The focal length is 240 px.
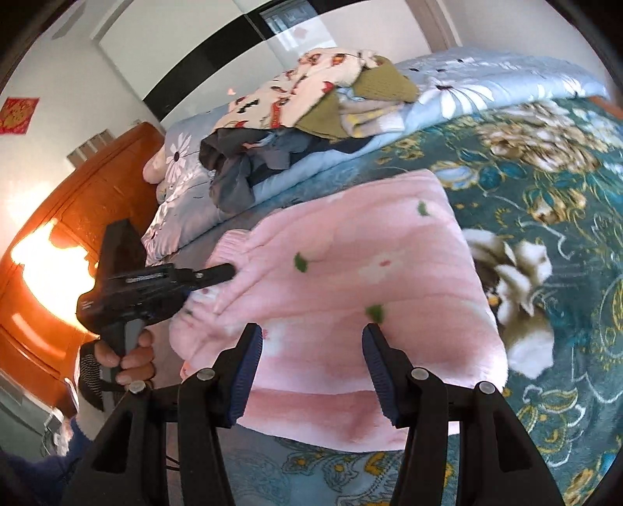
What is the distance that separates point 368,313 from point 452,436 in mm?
118

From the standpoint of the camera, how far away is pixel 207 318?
0.723ft

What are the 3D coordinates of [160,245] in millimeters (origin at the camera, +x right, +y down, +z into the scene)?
(-471, -70, 637)

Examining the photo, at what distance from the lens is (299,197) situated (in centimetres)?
45.3

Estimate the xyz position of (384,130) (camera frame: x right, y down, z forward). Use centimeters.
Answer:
(13.7, -25.6, 37.8)

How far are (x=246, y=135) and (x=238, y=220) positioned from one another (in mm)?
207

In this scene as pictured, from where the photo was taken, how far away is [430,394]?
0.064m

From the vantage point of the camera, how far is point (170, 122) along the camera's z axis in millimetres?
1424

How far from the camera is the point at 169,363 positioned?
34.0 centimetres

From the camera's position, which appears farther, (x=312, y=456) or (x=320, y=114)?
(x=320, y=114)

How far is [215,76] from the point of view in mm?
1194

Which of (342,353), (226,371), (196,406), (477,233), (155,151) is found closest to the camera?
(196,406)

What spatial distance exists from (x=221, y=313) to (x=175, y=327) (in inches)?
2.77

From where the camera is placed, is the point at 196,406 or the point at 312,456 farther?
the point at 312,456

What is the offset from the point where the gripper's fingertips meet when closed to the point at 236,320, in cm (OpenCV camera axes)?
(-6.8, 1.1, 7.4)

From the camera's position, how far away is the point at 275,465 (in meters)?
0.163

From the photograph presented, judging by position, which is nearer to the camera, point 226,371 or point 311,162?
point 226,371

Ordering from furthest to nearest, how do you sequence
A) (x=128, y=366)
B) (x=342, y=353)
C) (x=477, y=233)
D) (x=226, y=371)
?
(x=477, y=233) → (x=128, y=366) → (x=342, y=353) → (x=226, y=371)

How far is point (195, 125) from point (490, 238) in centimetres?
121.8

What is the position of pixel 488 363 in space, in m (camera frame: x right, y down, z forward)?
(0.091, 0.049, 0.090)

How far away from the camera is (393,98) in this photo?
351 millimetres

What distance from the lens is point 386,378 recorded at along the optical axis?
8.0 centimetres

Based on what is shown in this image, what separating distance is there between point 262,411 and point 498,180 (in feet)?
1.186

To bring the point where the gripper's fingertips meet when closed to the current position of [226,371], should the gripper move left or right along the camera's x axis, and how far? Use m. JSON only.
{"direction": "left", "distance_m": 0.033}

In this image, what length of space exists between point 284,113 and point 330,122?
0.080 meters

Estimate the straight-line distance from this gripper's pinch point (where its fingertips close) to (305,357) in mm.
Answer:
33

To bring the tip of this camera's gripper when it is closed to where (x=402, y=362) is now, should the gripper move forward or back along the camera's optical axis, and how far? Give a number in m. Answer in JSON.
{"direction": "back", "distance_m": 0.044}
